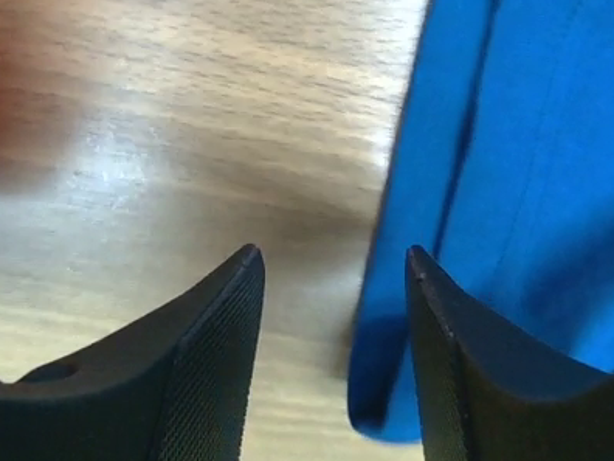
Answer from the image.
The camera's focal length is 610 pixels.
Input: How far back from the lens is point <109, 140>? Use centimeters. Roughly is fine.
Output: 15cm.
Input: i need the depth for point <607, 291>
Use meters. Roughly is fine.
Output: 0.17m.
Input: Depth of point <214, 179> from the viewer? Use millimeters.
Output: 153mm.
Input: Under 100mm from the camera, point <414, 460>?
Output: No.
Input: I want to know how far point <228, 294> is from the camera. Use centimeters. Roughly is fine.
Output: 11cm.
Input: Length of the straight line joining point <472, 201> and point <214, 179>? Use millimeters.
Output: 67mm.
